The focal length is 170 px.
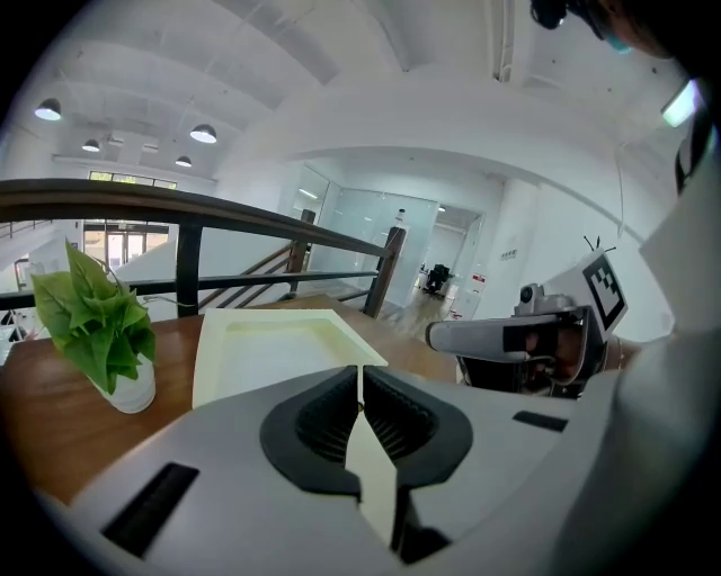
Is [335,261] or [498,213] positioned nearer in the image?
[498,213]

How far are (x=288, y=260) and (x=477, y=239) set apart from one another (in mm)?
3437

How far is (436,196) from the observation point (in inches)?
124.19

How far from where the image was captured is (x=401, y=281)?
3.743 meters

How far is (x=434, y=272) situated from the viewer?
14.563ft

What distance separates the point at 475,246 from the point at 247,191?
491.9 cm

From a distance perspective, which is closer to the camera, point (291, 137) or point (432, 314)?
point (291, 137)

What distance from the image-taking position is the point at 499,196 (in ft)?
8.380

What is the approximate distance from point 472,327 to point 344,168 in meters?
4.710

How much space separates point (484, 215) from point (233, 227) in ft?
12.587

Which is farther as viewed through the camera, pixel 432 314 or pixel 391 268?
pixel 432 314

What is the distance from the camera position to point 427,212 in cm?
339.1

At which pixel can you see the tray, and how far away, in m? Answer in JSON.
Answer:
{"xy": [208, 361], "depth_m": 0.189}

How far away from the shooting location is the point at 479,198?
9.065ft

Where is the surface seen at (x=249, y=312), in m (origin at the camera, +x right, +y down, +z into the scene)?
(-0.246, 0.061, 0.337)

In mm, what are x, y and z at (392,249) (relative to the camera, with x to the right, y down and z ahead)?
(338, -374, 1749)

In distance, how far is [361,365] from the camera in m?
0.342

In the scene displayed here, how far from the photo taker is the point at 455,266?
415.2cm
